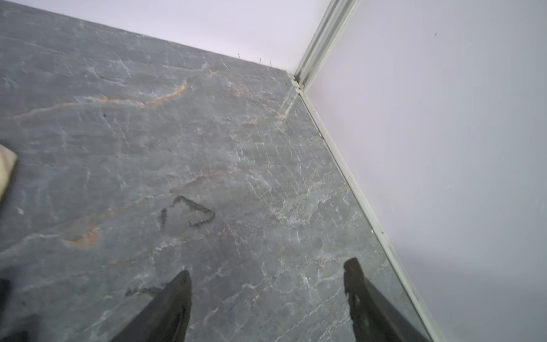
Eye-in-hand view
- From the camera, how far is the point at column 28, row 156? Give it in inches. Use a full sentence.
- Along the camera's viewing axis, the point at column 28, row 156 is 6.5 inches out.
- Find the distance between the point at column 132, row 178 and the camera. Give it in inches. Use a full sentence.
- The distance between the camera and the point at column 132, row 178 comes out to 7.5 inches.
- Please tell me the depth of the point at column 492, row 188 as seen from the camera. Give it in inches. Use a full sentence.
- The image puts the point at column 492, row 188 at a depth of 8.7 inches.
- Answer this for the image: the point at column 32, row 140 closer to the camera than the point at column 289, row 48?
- yes
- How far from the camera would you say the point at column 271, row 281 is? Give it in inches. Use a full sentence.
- The camera is separated from the point at column 271, row 281 by 7.6 inches.
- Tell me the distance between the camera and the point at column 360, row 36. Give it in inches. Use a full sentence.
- As far as I can tell, the point at column 360, row 36 is 14.5 inches from the camera.
